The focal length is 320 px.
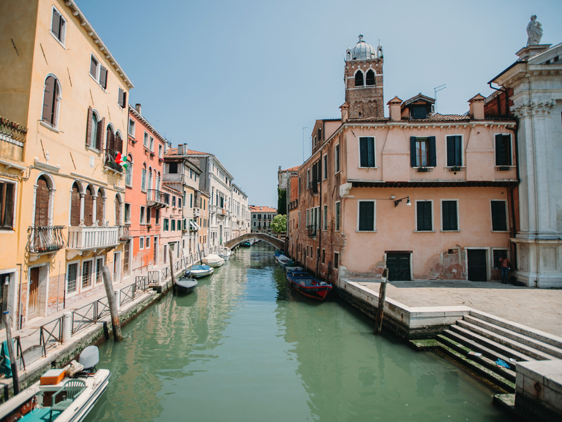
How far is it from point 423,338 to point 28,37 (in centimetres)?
1392

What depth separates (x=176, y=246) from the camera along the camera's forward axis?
24417 millimetres

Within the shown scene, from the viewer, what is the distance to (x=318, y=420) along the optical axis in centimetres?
624

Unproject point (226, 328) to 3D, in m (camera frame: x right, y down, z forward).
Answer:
(-1.97, 4.25, 11.65)

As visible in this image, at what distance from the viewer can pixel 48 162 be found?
9.33 m

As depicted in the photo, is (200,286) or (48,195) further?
(200,286)

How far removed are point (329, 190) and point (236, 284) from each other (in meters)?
8.70

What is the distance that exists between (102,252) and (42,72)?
694 centimetres

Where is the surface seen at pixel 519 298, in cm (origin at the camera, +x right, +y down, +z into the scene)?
(831, 304, 1148)

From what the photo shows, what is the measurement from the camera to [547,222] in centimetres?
1357

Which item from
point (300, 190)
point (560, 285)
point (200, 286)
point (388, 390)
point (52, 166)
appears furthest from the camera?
point (300, 190)

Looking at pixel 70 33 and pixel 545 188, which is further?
pixel 545 188

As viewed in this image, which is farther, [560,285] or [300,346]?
[560,285]

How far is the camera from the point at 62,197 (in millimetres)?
10149

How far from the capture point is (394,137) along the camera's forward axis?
48.5 feet

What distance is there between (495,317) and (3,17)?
15699 millimetres

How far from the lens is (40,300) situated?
368 inches

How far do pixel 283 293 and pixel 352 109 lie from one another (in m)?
17.0

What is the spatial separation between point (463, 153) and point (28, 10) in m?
16.6

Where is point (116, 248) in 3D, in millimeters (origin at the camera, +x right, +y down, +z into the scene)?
(-7602, 1745, 14705)

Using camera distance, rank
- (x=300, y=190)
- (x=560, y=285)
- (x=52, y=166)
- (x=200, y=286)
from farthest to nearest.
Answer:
(x=300, y=190) > (x=200, y=286) > (x=560, y=285) > (x=52, y=166)

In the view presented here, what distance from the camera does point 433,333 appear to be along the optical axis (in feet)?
31.3

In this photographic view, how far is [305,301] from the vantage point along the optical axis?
1561 cm
